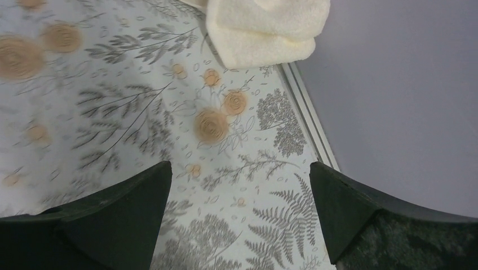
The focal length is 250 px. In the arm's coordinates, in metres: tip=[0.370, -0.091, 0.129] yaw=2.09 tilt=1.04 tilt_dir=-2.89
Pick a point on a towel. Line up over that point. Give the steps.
Towel: at (262, 31)
Spot straight below the gripper: (193, 163)
Gap right in the image ≈ 0.060 m
Gap up in the image ≈ 0.142 m
Image right, in the arm's axes = (cos(yaw), sin(yaw)) = (cos(2.09), sin(2.09)) = (-0.496, 0.868)
Image up, in the arm's axes = (-sin(yaw), cos(yaw)) = (-0.868, -0.496)
Move = gap right × image right + gap up × image up = 0.060 × (-0.496, 0.868) + 0.142 × (-0.868, -0.496) = (-0.153, -0.018) m
Goal = tip + move = (0.370, -0.091) + (-0.153, -0.018) = (0.217, -0.109) m
Distance to move = √((-0.153)² + (-0.018)²) = 0.154 m
Already lined up (within 0.02 m)? 0.154 ≥ 0.02, so no
